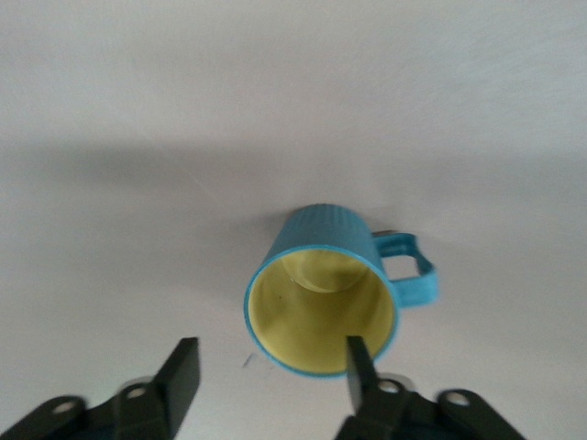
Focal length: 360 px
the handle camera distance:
22.0 centimetres
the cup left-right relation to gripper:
right
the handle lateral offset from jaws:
right: 8.7 centimetres
